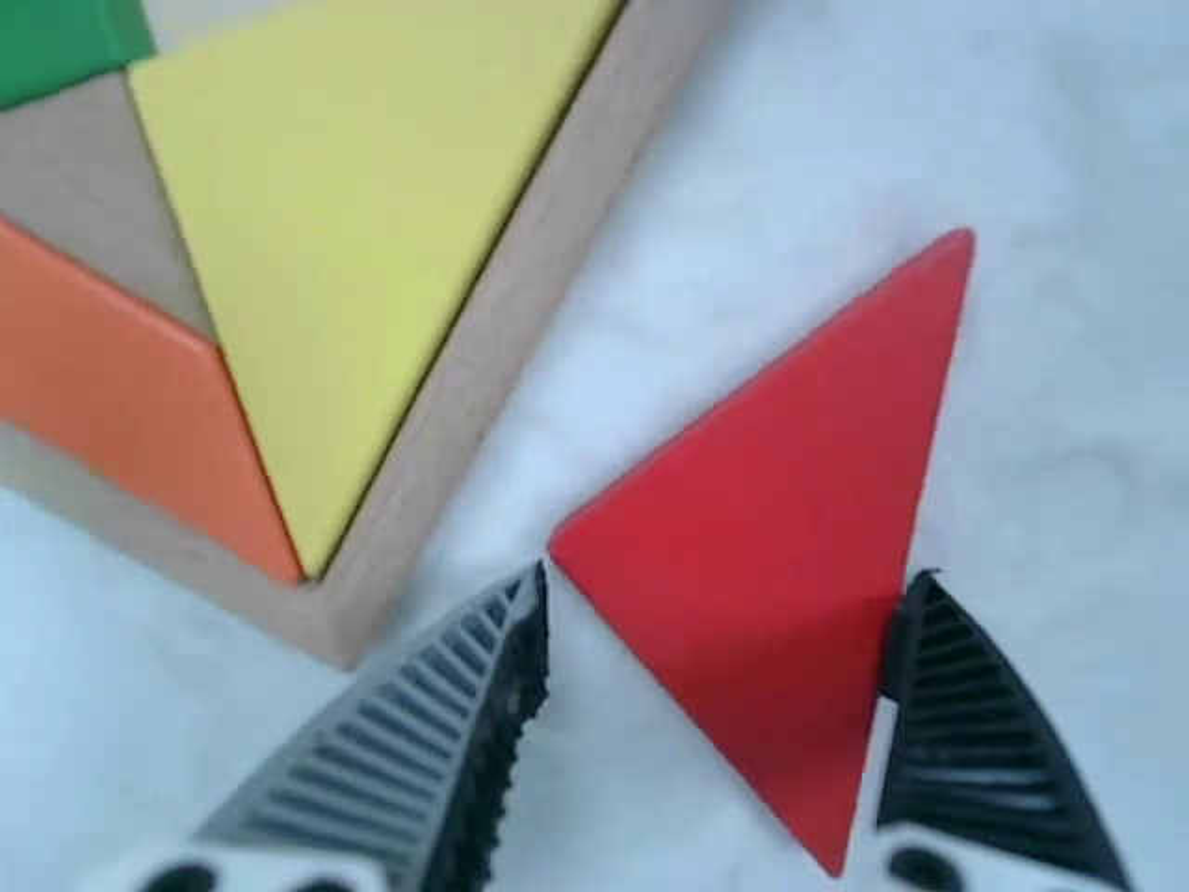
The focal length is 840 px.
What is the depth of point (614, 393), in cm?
12.1
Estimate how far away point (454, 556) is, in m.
0.130
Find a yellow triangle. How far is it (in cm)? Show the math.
Location: (348, 147)
Endpoints: (143, 119), (465, 289)
Size in pixels = sqrt((465 - 143)^2 + (289 - 119)^2) = 364 px
True size ≈ 4.8 cm
Depth = focal length * true size / size in pixels = 840 * 4.8 / 364 = 11.1 cm
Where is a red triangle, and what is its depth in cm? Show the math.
Location: (745, 556)
Endpoints: (607, 489), (905, 553)
Size in pixels = sqrt((905 - 607)^2 + (553 - 489)^2) = 305 px
True size ≈ 4.2 cm
Depth = focal length * true size / size in pixels = 840 * 4.2 / 305 = 11.6 cm
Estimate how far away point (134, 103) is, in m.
0.113
